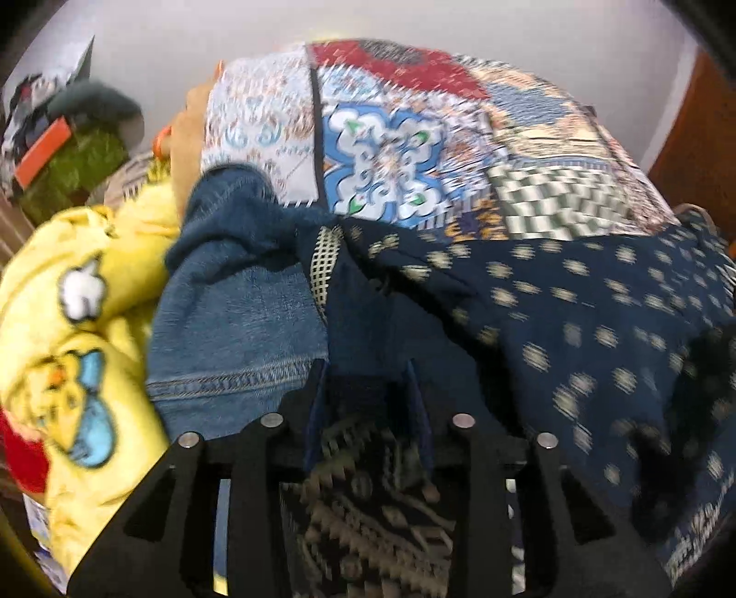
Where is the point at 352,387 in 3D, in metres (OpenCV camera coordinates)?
(-0.007, 0.040, 0.120)

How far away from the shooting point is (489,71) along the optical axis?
0.31 meters

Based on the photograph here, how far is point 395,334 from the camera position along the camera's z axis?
0.13 metres

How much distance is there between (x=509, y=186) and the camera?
212 millimetres

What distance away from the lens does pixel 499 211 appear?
206mm

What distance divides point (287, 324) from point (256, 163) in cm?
12.7

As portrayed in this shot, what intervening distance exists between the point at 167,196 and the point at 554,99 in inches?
19.39

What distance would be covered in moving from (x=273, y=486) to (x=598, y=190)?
1.054 feet

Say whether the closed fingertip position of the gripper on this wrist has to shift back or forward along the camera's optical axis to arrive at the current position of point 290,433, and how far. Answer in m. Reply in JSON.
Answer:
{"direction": "back", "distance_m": 0.056}

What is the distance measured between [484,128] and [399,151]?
123mm

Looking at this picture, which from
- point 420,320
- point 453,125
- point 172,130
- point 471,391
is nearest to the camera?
point 471,391

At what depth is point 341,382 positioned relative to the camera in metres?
0.12

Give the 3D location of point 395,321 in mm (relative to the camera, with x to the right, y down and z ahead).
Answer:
(13, 12, 135)

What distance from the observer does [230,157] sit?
0.593ft

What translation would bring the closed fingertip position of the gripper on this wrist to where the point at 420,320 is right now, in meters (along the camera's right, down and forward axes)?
(0.025, -0.023, 0.006)

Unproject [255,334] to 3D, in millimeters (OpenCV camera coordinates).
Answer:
(-69, 23, 162)

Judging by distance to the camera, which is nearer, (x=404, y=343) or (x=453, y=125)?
(x=404, y=343)

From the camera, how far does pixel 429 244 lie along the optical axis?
0.14m

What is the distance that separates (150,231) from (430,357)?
0.22m

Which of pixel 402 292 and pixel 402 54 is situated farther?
pixel 402 54

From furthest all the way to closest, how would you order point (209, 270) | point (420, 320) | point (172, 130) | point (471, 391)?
point (172, 130) → point (209, 270) → point (420, 320) → point (471, 391)

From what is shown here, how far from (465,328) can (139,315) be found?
0.703 feet

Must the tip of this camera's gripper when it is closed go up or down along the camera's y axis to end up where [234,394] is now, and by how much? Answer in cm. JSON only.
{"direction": "down", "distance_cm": 2.1}

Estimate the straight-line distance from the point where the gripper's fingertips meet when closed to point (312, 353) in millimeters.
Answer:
51

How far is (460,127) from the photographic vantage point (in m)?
0.26

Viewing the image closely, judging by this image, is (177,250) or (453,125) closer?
(177,250)

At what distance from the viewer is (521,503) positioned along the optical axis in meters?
0.06
